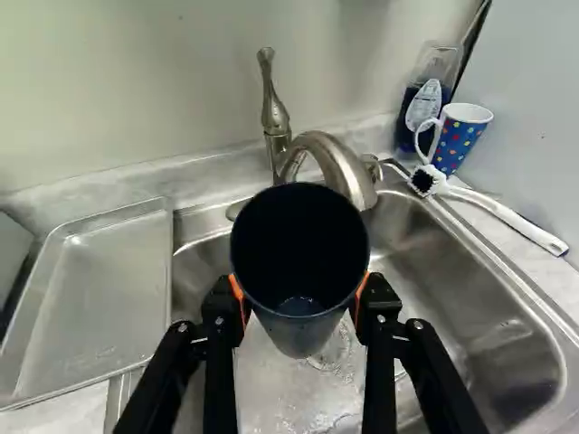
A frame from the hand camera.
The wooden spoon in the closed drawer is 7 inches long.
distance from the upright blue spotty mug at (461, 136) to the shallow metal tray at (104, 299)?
69.6 cm
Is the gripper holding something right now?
Yes, it is.
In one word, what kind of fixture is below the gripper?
Sink
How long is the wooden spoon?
7 inches
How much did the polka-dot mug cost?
I can't tell its price from the photo.
